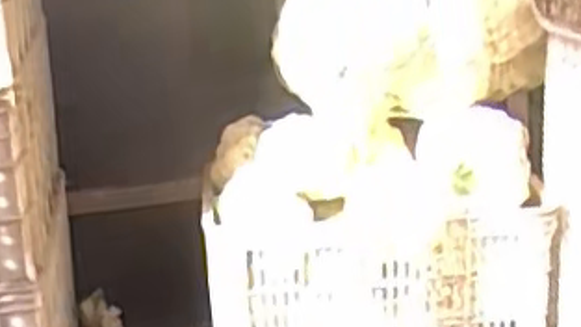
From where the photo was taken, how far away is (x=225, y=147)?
171.5 centimetres

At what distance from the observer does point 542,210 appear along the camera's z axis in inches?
61.40

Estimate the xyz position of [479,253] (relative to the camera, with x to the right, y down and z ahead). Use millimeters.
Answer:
(283, 135, 1564)

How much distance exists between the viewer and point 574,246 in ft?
5.158

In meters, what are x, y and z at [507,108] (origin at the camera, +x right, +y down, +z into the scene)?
(0.356, -0.089, 1.732)

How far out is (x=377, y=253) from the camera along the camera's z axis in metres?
1.553

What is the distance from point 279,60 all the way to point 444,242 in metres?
0.426

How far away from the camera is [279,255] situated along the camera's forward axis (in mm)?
1556

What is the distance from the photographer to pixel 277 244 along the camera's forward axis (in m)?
1.563

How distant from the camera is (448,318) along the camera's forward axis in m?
1.607

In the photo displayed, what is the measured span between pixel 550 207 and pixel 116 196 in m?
0.739

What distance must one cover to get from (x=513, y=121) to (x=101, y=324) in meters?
0.773

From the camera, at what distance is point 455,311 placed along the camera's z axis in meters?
1.604

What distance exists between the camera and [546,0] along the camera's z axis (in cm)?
146.6

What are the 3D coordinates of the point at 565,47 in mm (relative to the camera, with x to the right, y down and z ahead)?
(389, -163, 1504)

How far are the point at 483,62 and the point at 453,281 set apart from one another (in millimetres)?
344

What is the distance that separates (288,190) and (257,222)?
81 millimetres

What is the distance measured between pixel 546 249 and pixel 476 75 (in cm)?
30.1
